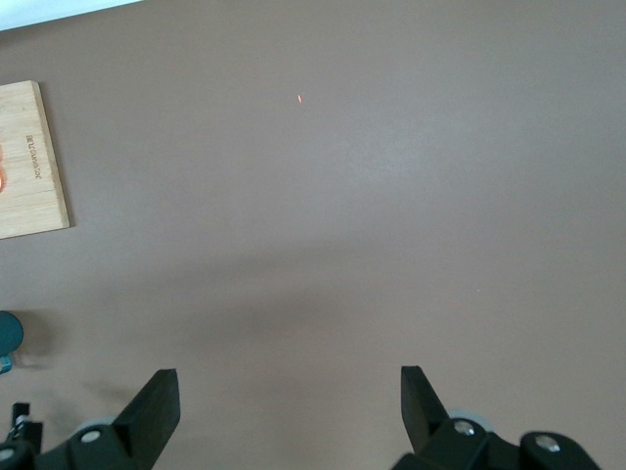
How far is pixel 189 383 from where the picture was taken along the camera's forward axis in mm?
651

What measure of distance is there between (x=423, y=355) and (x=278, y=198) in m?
0.35

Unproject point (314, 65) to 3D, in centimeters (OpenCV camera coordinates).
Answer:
(-0.2, -26.4, 58.1)

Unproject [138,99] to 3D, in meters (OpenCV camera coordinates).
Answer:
(-0.285, -0.220, 0.604)

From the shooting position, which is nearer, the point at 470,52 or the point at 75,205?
the point at 470,52

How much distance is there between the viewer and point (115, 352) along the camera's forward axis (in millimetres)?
654

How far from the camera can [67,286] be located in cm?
64.6

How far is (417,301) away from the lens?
0.61 meters

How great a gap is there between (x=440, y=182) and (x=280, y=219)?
0.849 ft

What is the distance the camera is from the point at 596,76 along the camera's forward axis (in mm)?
557

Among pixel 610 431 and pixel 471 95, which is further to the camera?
pixel 610 431

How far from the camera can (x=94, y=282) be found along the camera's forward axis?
0.64 m

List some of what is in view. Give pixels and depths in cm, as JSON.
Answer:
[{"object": "cup", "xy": [8, 333], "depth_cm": 62.5}]

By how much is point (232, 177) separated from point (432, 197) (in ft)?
1.05

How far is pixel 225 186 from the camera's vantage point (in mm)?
610

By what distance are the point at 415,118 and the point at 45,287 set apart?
0.68 meters

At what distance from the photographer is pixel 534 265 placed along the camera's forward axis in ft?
1.94

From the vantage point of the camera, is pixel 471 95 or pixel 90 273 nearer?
pixel 471 95
